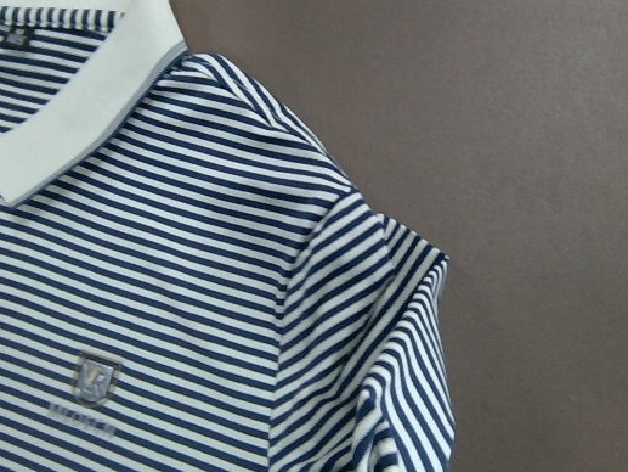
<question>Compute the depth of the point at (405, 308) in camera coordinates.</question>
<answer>About 20.9 cm.</answer>
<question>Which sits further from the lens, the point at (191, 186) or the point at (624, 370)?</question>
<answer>The point at (191, 186).</answer>
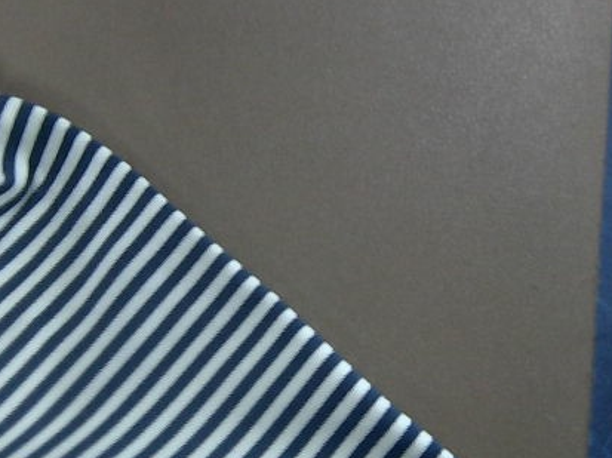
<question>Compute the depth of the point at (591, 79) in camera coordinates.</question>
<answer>About 17.3 cm.</answer>
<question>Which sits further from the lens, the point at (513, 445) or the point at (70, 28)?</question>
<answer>The point at (70, 28).</answer>
